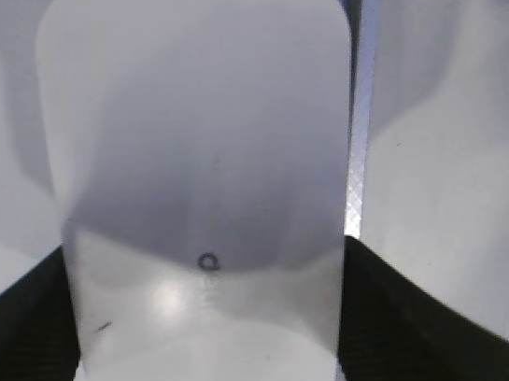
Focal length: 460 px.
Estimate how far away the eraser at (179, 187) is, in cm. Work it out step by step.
Physical span ≈ 5.9 cm
Edges: (54, 187), (345, 187)
Apparent span = 345 - 54 = 291 px
Distance from the camera = focal length × physical span / apparent span = 460 × 5.9 / 291 = 9.3 cm
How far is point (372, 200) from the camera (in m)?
0.148
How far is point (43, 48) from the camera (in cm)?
8.4
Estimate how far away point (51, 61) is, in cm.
8.5
